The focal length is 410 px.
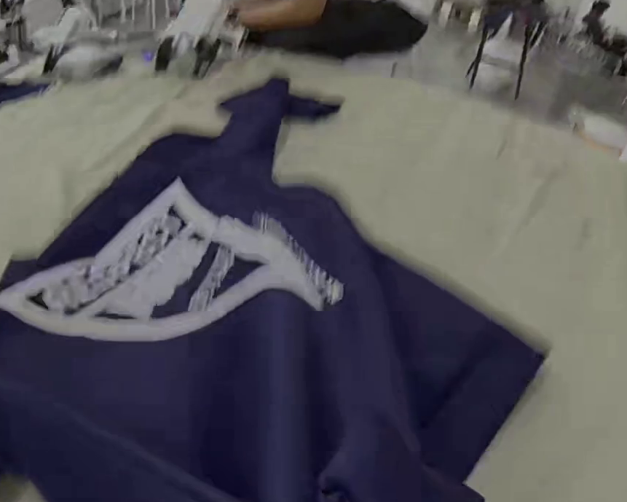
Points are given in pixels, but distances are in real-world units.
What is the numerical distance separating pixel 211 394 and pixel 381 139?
47.6 centimetres

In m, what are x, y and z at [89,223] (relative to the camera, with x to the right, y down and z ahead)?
(-0.237, -0.041, 0.410)

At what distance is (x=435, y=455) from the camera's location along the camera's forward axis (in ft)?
0.792

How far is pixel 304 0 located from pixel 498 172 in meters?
0.763

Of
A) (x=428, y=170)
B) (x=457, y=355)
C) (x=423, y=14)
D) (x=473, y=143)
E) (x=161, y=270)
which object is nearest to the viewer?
(x=457, y=355)

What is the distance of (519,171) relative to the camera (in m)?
0.594

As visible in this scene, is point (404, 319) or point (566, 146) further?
point (566, 146)

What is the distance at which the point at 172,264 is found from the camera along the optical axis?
1.187ft

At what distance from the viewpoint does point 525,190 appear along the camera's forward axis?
55.1 centimetres

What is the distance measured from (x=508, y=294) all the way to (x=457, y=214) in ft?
0.438

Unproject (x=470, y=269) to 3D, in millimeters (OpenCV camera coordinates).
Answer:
(158, 15, 401)

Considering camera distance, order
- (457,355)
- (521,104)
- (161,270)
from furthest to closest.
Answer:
1. (521,104)
2. (161,270)
3. (457,355)

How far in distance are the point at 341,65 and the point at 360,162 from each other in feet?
1.651

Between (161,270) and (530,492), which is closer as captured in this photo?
(530,492)

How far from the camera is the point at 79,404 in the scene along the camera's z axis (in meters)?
0.254

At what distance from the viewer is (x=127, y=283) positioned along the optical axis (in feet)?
1.139

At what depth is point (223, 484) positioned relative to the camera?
215 mm

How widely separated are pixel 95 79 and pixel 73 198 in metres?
0.557

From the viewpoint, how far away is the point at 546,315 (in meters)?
0.358

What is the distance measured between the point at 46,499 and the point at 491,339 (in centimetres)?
35.9

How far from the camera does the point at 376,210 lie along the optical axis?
18.42 inches

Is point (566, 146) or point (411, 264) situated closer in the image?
point (411, 264)

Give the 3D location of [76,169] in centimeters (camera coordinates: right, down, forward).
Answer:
(-33.3, -13.0, 53.4)
